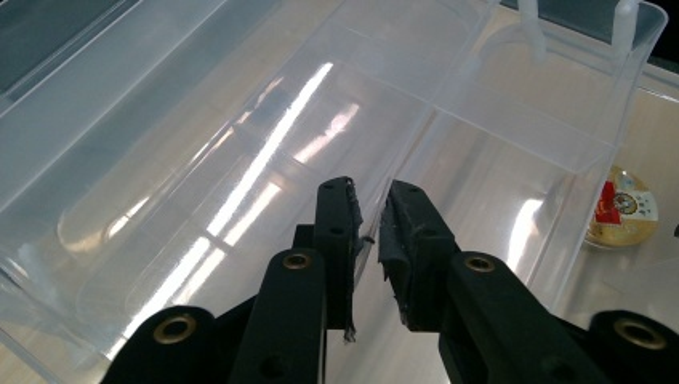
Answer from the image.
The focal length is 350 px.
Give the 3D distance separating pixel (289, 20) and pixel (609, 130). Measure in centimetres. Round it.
35cm.
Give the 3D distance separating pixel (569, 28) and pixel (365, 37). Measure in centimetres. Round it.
21cm.
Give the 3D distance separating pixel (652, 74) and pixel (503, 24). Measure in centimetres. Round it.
16cm.
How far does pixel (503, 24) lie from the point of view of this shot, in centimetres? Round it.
39cm.
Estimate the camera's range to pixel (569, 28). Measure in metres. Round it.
0.36m.
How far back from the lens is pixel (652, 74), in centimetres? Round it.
35cm.
